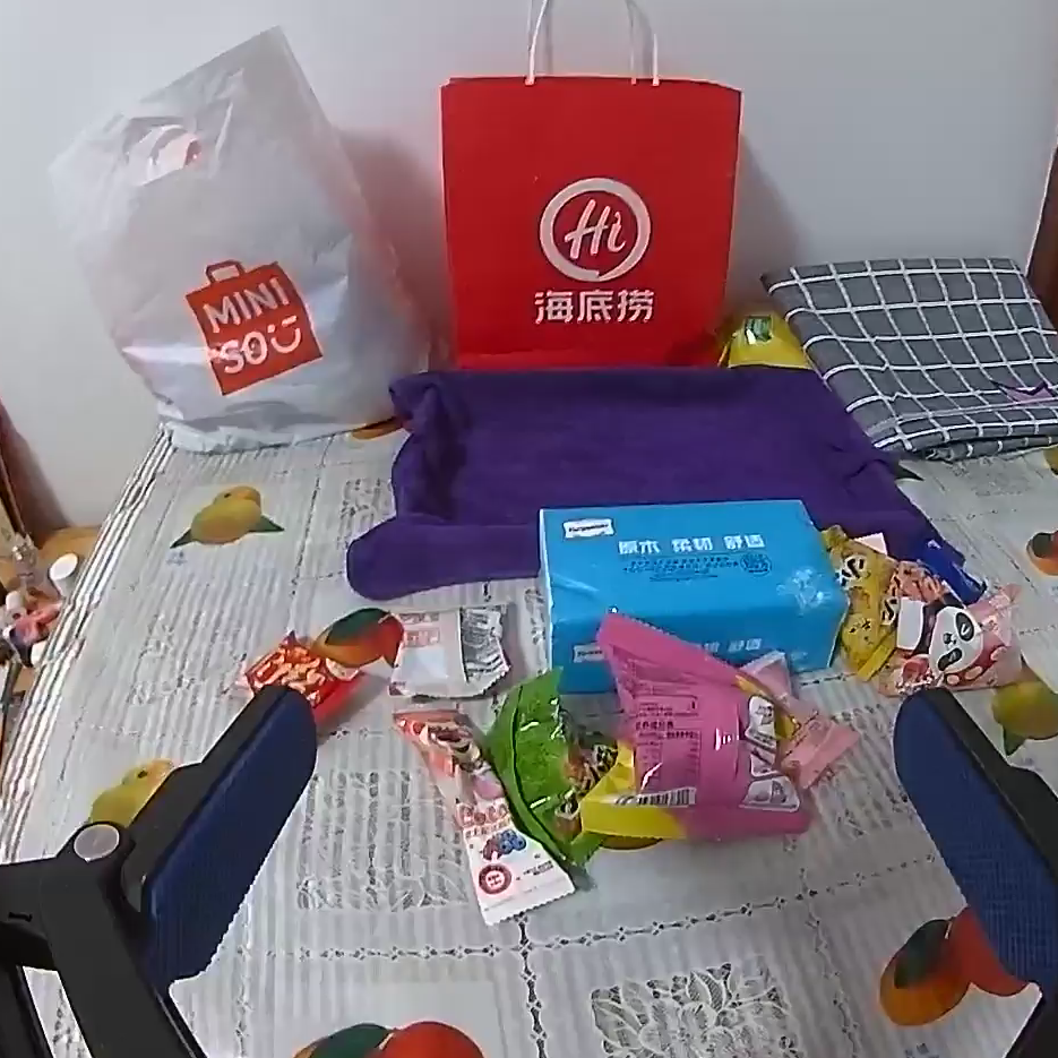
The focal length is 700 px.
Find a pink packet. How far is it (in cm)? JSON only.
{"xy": [822, 742], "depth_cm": 31.4}
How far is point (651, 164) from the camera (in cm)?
48.5
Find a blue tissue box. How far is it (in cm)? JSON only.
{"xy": [740, 578], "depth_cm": 34.8}
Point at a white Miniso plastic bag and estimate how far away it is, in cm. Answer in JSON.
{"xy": [212, 211], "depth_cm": 39.1}
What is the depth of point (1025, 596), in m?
0.418
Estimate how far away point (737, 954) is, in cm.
24.2
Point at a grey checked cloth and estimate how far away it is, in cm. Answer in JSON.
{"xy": [947, 359], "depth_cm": 62.0}
